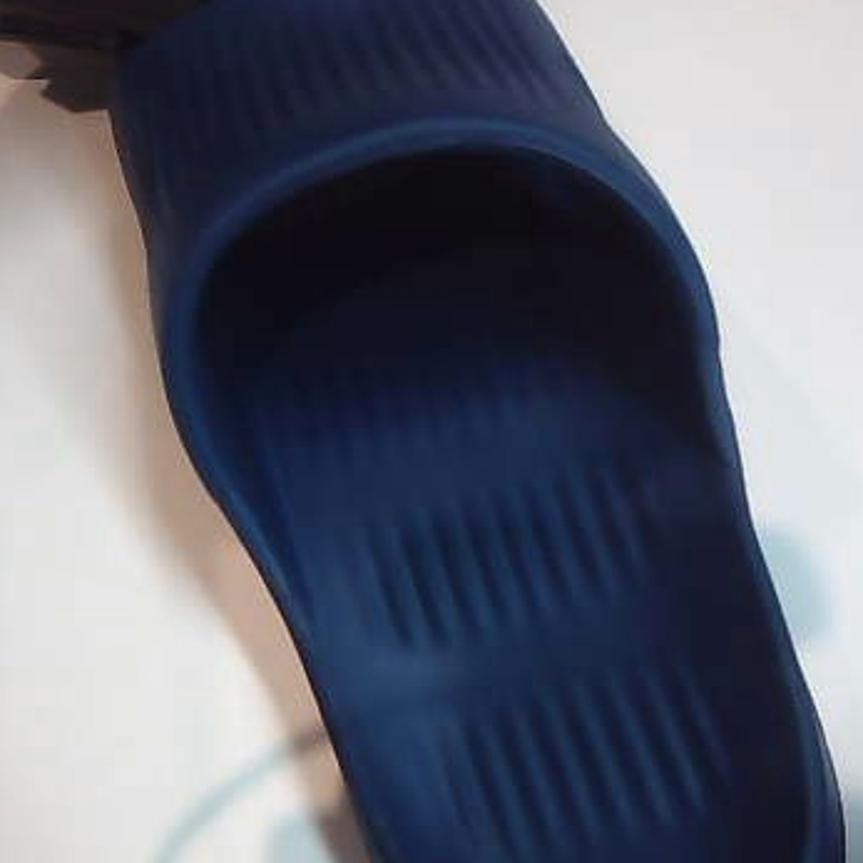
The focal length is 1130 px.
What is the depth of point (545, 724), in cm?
21.2
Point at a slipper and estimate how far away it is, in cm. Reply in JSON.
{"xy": [433, 312], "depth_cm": 24.7}
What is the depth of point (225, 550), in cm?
26.9
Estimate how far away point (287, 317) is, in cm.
25.5
